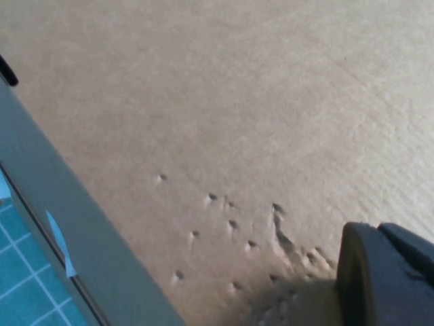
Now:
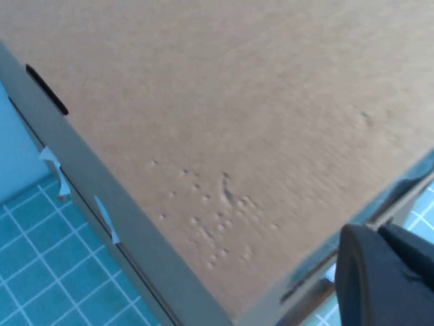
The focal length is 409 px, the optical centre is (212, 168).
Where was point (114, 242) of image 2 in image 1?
[68, 274]
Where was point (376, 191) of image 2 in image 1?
out of view
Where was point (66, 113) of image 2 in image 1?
[15, 83]
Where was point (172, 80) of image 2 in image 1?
[187, 51]
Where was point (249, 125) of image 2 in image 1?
[306, 130]
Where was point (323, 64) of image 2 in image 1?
[396, 53]
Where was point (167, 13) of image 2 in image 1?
out of view
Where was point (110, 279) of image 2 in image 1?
[55, 309]
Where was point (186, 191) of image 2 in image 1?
[216, 231]
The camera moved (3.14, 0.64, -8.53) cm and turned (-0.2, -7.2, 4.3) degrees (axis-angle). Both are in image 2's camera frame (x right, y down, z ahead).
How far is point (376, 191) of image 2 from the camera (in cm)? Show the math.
Match in image 1: out of view, so can't triangulate
Depth by eye ≈ 21.4 cm
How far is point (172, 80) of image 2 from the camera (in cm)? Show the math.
Match in image 1: (187, 51)
Lens distortion: small
Corrected for the turn = (187, 51) rotated by (0.2, 7.2, -4.3) degrees = (230, 50)
Parallax in x = 230 - 172 = 58 px
Pixels from centre = 230 - 212 = 18 px
Depth = (focal length × move right - pixels from centre × move ahead) / parallax = (409 × 3.14 - 18 × (-8.53)) / 58 = (1284.26 - (-153.54)) / 58 = 1437.8 / 58 = 24.8 cm
